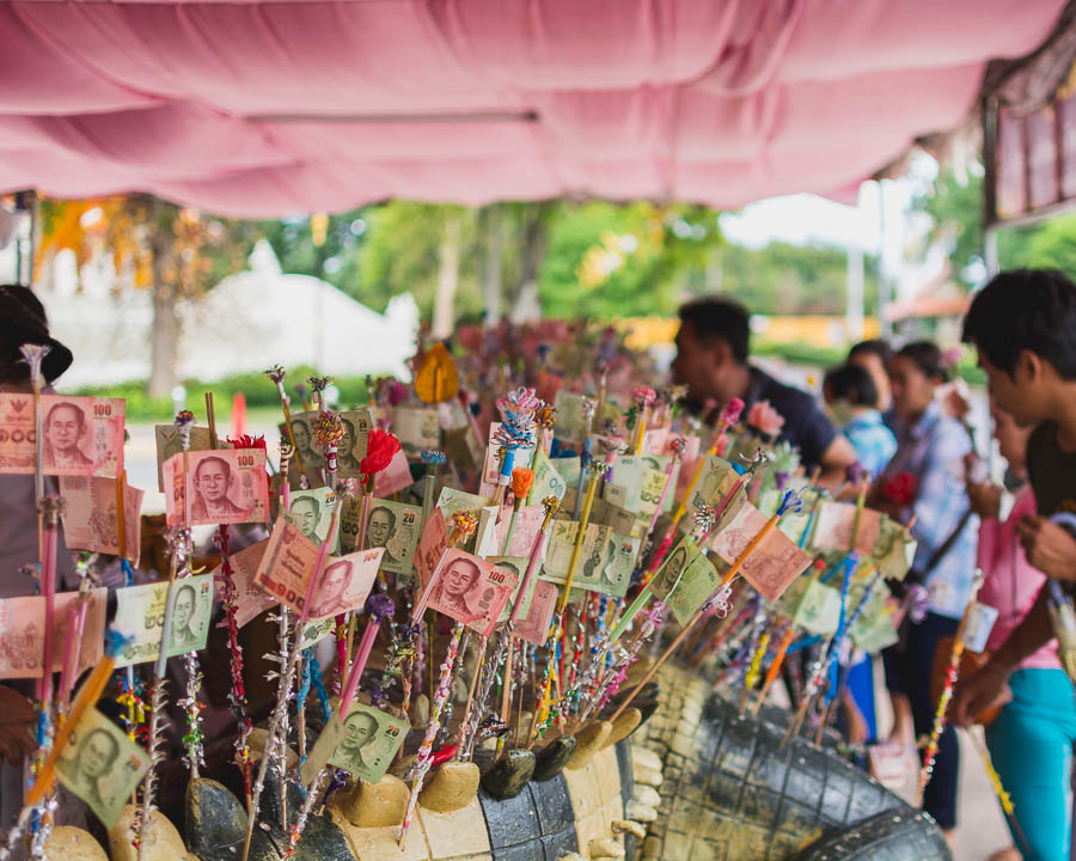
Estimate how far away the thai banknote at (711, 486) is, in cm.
152.8
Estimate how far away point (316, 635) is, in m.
1.209
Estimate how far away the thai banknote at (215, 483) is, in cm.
121.7
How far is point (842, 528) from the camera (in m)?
1.871
